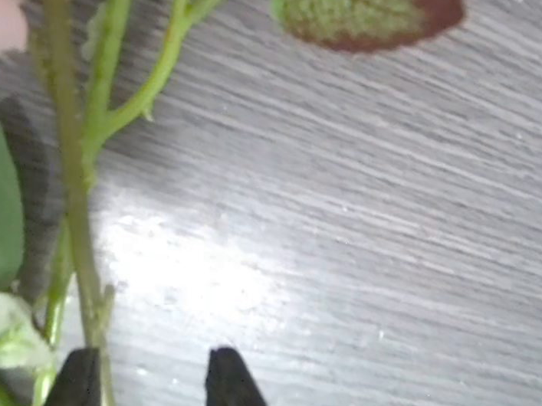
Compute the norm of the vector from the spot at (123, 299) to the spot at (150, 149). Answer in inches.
1.5 inches
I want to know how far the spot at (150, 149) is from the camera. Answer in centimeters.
10.9 centimeters
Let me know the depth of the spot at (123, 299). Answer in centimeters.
12.5 centimeters
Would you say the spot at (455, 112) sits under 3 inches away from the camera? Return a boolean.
False
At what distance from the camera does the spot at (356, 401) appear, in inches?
6.6 inches
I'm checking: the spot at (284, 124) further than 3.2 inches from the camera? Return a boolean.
True
